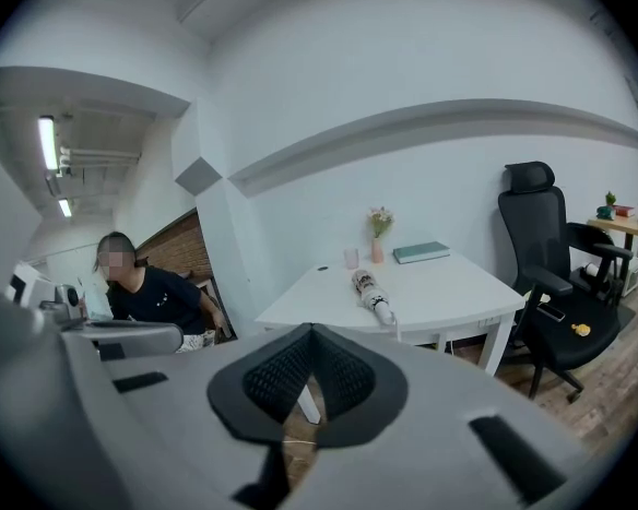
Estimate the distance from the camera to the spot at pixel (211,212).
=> Approx. 41.8 inches
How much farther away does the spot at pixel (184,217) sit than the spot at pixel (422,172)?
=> Approx. 25.4 inches
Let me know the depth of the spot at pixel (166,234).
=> Approx. 68.8 inches
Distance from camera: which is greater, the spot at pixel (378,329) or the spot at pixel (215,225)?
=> The spot at pixel (215,225)
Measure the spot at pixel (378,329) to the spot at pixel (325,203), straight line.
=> Approx. 30.3 inches
